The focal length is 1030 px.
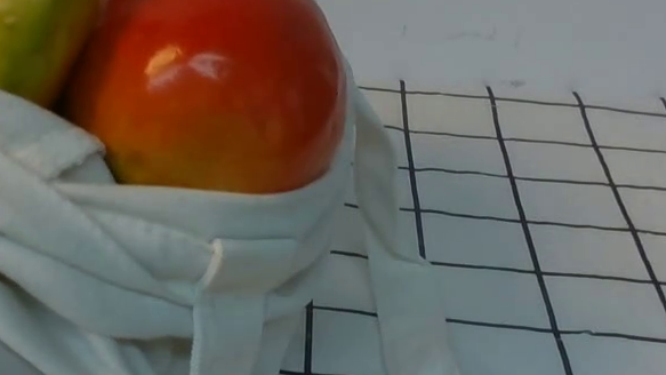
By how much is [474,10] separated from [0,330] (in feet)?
1.259

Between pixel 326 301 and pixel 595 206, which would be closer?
pixel 326 301

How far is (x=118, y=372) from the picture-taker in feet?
0.779

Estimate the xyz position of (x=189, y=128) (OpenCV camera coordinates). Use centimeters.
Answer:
(-3.2, -1.3, 22.7)

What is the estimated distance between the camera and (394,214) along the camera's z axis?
0.413 m

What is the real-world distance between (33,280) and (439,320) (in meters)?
0.198

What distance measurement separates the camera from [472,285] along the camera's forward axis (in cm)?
41.7

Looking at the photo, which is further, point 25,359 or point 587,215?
point 587,215

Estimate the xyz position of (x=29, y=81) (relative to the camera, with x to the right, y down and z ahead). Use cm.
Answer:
(-6.5, -2.3, 22.1)

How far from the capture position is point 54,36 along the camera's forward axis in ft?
0.723

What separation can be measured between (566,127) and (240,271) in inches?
13.29

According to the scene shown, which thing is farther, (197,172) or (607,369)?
(607,369)

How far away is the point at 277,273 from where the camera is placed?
245mm

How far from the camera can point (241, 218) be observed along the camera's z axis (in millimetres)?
229

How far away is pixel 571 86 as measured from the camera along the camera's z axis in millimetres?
577

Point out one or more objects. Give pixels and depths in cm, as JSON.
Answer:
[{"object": "green banana", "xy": [19, 12], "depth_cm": 21.4}]

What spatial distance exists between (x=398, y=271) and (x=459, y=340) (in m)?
0.036

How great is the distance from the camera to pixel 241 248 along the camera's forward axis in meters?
0.232
